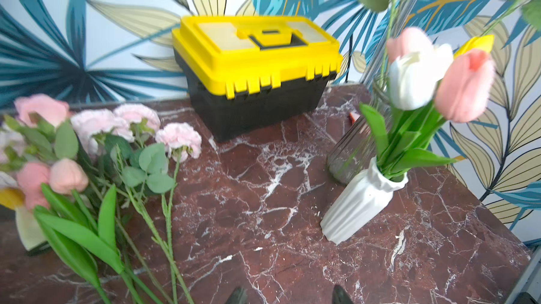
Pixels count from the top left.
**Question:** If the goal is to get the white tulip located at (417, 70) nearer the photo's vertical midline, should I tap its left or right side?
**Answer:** Right.

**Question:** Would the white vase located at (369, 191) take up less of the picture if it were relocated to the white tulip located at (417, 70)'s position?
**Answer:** No.

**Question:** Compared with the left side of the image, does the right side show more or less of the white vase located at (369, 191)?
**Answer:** More.

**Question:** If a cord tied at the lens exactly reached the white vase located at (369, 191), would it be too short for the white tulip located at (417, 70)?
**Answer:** No.

